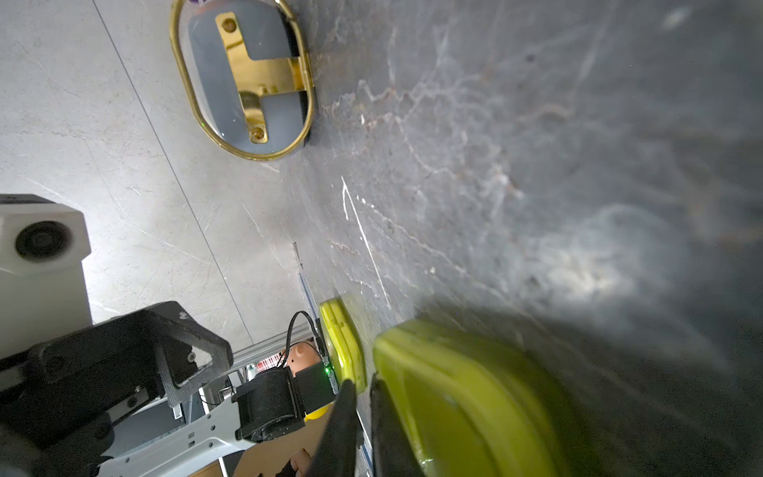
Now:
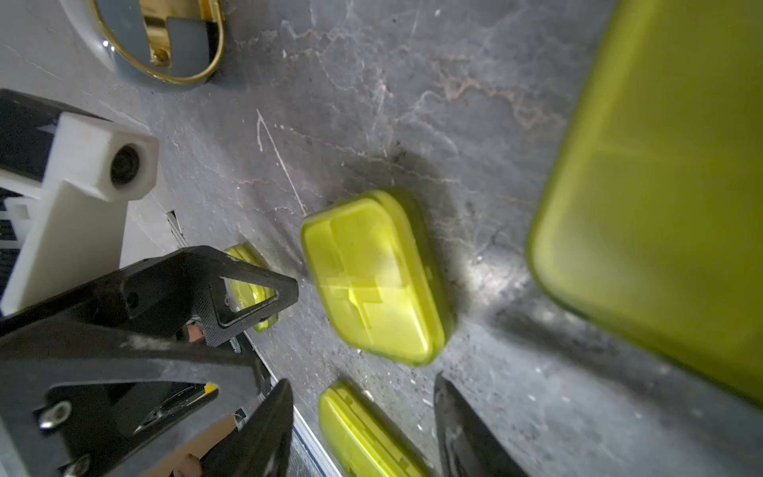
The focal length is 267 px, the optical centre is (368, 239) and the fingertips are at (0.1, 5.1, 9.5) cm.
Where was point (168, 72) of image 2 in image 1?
[263, 150]
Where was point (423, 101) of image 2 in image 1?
[608, 224]
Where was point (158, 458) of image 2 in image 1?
out of view
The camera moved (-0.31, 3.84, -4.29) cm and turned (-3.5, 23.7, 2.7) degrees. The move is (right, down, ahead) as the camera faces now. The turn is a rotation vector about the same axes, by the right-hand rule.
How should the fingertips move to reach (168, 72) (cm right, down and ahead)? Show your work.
Same point in image 1: (263, 150)
Lens distortion: small
Corrected for the turn = (263, 150) rotated by (3.5, -23.7, -2.7) degrees = (86, 108)
Disparity in x = 86 − 168 = -82 px
Pixels from centre = 86 − 368 = -282 px
Depth = (focal length × move right − pixels from centre × move ahead) / disparity = (267 × (-0.31) − (-282) × (-4.29)) / (-82) = (-82.77 − 1209.78) / (-82) = -1292.55 / (-82) = 15.8 cm
Right of the camera ≈ -11.8 cm
Down from the camera ≈ -9.2 cm
From the fingertips = (right, down, depth) − fingertips = (-11.8, -9.2, 15.8) − (0.1, 5.1, 9.5) = (-11.9, -14.3, 6.3) cm
Between the fingers? no
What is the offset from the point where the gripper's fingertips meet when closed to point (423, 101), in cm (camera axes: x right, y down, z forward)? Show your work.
Same point in image 1: (608, 224)
Lens distortion: small
Corrected for the turn = (608, 224) rotated by (3.5, -23.7, -2.7) degrees = (456, 206)
Disparity in y = 206 − 101 = 105 px
Pixels from centre = 206 − 239 = -33 px
Depth = (focal length × move down − pixels from centre × move ahead) / disparity = (267 × 3.84 − (-33) × (-4.29)) / 105 = (1025.28 − 141.57) / 105 = 883.71 / 105 = 8.4 cm
Right of the camera ≈ 1.8 cm
Down from the camera ≈ -4.1 cm
From the fingertips = (right, down, depth) − fingertips = (1.8, -4.1, 8.4) − (0.1, 5.1, 9.5) = (1.7, -9.2, -1.1) cm
Between the fingers? no
